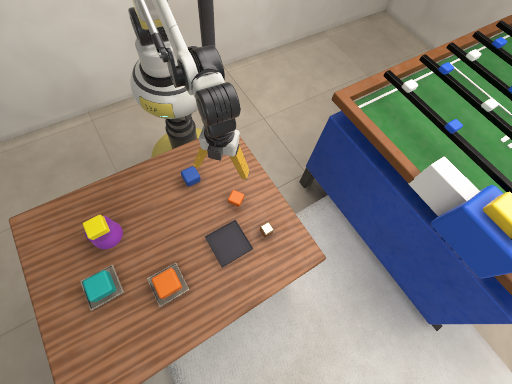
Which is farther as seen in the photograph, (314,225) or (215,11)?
(215,11)

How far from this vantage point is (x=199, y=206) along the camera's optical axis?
1034 millimetres

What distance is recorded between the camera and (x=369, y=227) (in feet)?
5.037

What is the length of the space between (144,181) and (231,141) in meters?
0.581

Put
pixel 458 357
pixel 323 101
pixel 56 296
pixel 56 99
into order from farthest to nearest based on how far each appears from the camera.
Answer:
1. pixel 323 101
2. pixel 56 99
3. pixel 458 357
4. pixel 56 296

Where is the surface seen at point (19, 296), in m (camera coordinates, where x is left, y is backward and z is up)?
(1.343, -1.552, -0.593)

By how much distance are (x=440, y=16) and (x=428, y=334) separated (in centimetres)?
294.2

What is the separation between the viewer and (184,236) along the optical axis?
38.55 inches

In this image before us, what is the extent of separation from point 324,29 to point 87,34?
223.5 cm

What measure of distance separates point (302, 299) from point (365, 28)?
2.937m

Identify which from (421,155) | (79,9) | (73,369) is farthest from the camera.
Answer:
(79,9)

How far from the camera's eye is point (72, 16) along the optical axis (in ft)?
5.256

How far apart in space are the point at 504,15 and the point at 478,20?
0.193 meters

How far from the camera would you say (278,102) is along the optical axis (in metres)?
2.377

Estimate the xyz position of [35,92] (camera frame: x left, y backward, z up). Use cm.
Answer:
(147.4, -182.7, 66.5)

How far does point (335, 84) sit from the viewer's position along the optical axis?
99.97 inches

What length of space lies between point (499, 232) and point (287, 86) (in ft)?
6.538

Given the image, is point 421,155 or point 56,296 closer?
point 56,296

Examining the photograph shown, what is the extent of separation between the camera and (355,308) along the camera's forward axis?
1477 millimetres

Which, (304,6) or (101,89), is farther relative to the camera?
(304,6)

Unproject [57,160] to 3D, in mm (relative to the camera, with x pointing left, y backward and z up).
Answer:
(1412, -1944, 224)

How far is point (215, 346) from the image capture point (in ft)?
4.398

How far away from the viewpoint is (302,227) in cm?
103.5
